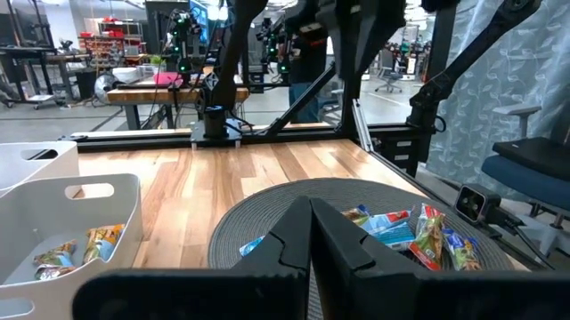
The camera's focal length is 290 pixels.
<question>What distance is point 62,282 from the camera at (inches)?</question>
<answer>Around 8.7 inches.</answer>
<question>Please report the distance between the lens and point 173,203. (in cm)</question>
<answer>49.0 centimeters, roughly.</answer>
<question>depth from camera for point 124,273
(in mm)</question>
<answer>That's 34 millimeters.</answer>
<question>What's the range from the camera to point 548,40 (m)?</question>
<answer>The depth is 1.896 meters.</answer>
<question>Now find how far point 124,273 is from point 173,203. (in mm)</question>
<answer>Around 492 millimeters, point to point.</answer>
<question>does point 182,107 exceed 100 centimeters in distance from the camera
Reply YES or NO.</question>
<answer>YES</answer>
